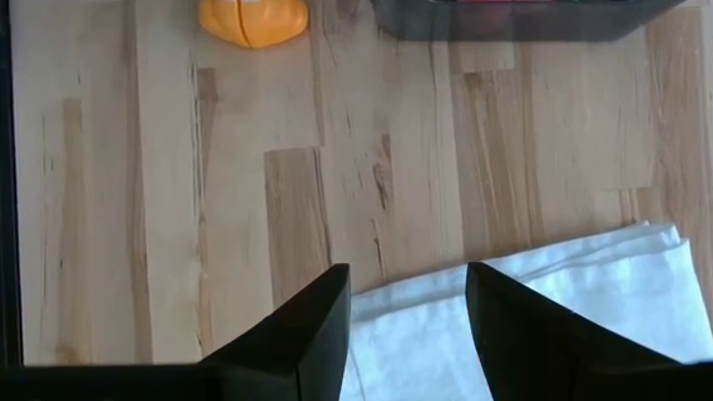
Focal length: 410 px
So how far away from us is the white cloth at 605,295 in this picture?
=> Roughly 24.5 centimetres
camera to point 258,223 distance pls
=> Roughly 28.1 centimetres
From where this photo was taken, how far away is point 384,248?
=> Roughly 27.2 centimetres
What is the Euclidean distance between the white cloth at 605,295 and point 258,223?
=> Roughly 22.9 centimetres
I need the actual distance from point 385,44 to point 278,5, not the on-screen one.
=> Roughly 7.4 centimetres
